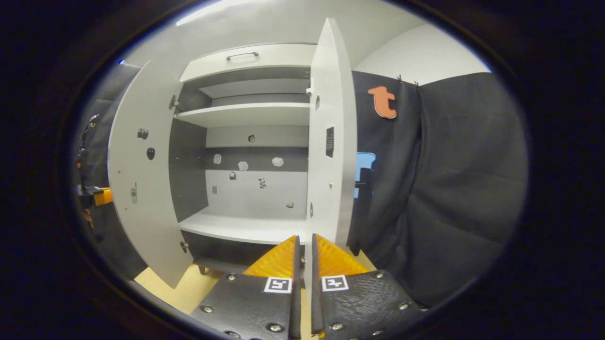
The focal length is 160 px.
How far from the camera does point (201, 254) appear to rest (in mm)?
495

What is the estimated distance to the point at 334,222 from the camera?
161 mm

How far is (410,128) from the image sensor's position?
0.855 meters

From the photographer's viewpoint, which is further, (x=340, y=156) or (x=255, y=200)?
(x=255, y=200)

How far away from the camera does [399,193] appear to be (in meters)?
0.978

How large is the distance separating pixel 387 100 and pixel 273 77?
2.918ft

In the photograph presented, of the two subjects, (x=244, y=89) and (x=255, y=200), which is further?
(x=255, y=200)

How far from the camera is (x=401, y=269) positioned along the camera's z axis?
3.082ft

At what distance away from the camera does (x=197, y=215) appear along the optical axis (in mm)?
547

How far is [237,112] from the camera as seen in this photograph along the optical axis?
421 mm

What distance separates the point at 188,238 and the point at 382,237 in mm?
1380

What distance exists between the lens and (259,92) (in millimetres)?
573

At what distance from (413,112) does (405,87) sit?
0.268 m

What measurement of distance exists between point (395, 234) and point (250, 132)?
4.695 feet

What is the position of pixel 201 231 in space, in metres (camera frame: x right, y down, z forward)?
(-0.367, 0.237, 0.420)

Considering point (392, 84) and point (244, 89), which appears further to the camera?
point (392, 84)

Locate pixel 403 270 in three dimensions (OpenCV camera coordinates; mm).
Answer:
(940, 1023, 897)

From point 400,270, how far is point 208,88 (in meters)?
2.040

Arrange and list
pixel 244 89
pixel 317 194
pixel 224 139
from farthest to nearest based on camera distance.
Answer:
pixel 224 139 > pixel 244 89 > pixel 317 194

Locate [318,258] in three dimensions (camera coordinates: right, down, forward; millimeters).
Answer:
(11, 70, 95)

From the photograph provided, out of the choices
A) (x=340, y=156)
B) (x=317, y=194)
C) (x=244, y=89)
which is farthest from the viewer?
(x=244, y=89)

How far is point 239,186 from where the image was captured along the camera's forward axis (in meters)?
0.680

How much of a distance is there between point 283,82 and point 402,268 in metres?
1.798
